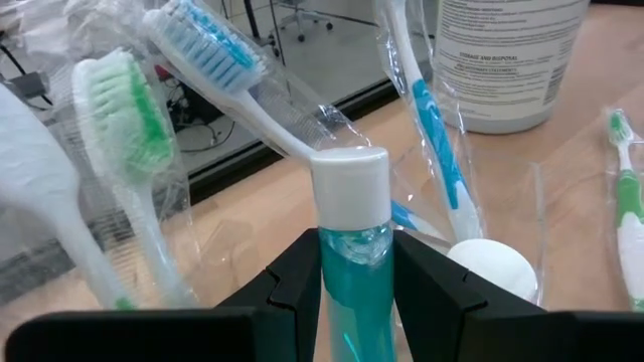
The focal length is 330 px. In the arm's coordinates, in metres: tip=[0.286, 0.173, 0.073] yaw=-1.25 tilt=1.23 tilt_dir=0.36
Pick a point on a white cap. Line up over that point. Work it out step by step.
White cap: at (349, 170)
Spot straight below the gripper: (354, 240)
Gap right in the image ≈ 0.000 m
Gap up in the image ≈ -0.003 m
Image right, in the arm's axes = (cos(yaw), sin(yaw)) = (cos(-1.25), sin(-1.25)) = (0.315, -0.949)
Image up, in the arm's axes = (-sin(yaw), cos(yaw)) = (0.949, 0.315)
Move = gap right × image right + gap up × image up = 0.000 × (0.315, -0.949) + (-0.003) × (0.949, 0.315) = (-0.003, -0.001) m
New position = tip + move = (0.286, 0.173) + (-0.003, -0.001) = (0.283, 0.172) m
Length of the move = √((-0.003)² + (-0.001)²) = 0.003 m
Lined up before the move (within 0.02 m)? 0.003 < 0.02, so yes
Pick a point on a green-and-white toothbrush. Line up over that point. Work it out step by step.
Green-and-white toothbrush: at (620, 132)
Spot straight below the gripper: (354, 240)
Gap right in the image ≈ 0.207 m
Gap up in the image ≈ 0.141 m
Image right, in the arm's axes = (cos(yaw), sin(yaw)) = (cos(-1.25), sin(-1.25)) = (0.315, -0.949)
Image up, in the arm's axes = (-sin(yaw), cos(yaw)) = (0.949, 0.315)
Move = gap right × image right + gap up × image up = 0.207 × (0.315, -0.949) + 0.141 × (0.949, 0.315) = (0.199, -0.152) m
New position = tip + move = (0.286, 0.173) + (0.199, -0.152) = (0.485, 0.021) m
Length of the move = √(0.199² + (-0.152)²) = 0.250 m
Lined up before the move (within 0.02 m)? 0.250 ≥ 0.02, so no
